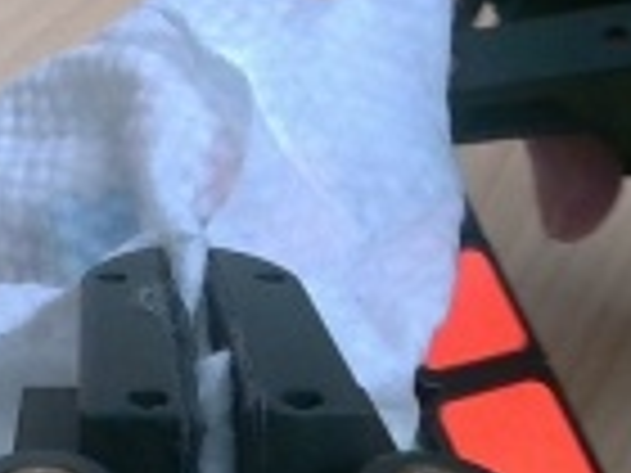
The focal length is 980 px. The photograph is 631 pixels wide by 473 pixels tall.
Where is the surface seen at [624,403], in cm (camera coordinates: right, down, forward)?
(6.8, 3.9, 24.3)

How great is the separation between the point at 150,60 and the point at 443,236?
0.04m

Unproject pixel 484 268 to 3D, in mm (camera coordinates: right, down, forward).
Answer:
(18, 4, 115)

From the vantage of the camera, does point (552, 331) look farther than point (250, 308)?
Yes

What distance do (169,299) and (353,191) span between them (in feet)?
0.11

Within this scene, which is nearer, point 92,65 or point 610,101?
point 92,65

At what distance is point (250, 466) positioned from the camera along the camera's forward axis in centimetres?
7.9

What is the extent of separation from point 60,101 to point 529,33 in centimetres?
6.9

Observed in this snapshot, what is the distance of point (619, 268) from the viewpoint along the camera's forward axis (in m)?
0.27

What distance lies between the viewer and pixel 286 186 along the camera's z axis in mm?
119

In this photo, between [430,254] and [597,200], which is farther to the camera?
[597,200]

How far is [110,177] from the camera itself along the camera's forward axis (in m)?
0.11

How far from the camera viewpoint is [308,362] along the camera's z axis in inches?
3.30

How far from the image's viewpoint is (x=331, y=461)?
77 mm

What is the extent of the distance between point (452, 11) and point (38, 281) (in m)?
0.08

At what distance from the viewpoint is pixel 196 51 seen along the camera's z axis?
0.400ft

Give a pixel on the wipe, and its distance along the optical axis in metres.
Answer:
(128, 213), 0.111 metres

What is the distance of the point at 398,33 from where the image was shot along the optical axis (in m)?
0.14
